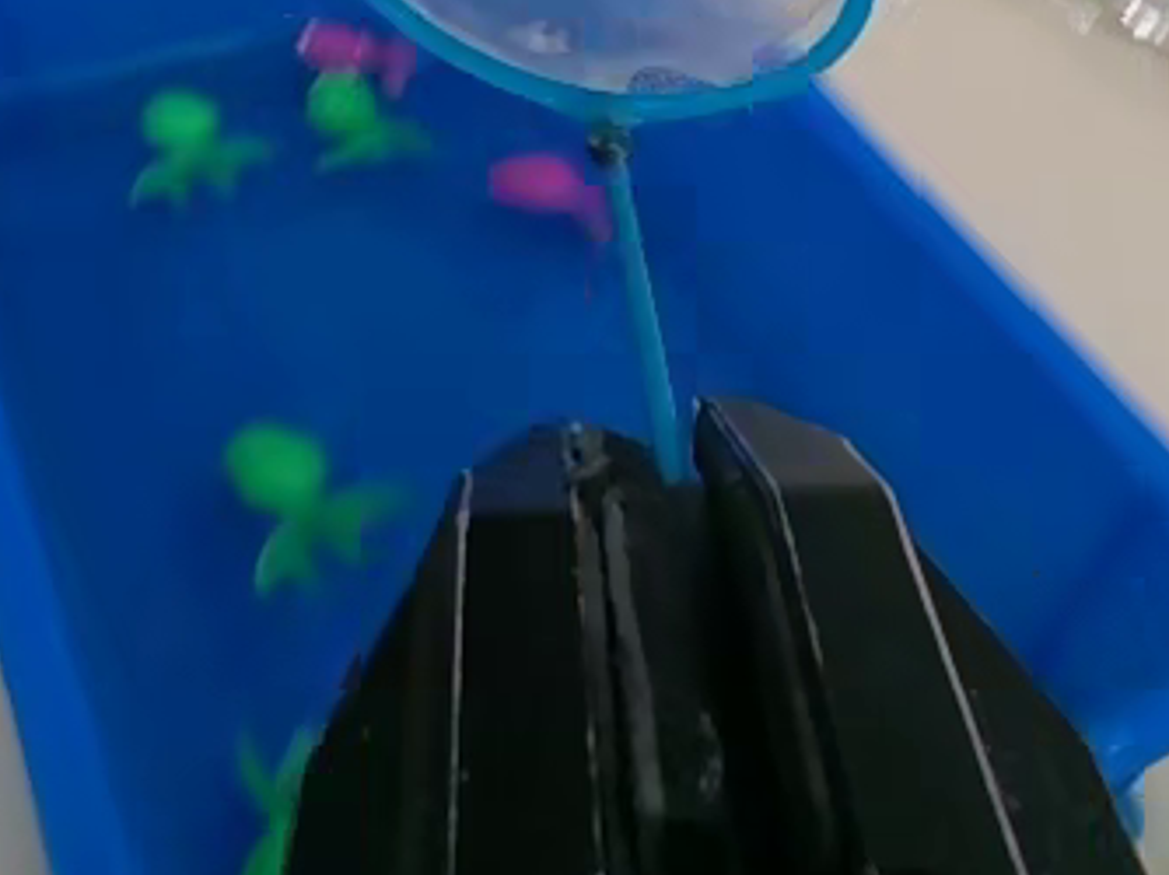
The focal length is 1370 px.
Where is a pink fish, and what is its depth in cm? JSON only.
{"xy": [330, 43], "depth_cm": 35.2}
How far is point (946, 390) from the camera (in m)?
0.274
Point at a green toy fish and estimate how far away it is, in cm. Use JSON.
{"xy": [348, 113], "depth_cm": 35.0}
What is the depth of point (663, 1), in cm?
18.1
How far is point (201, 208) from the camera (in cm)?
34.0
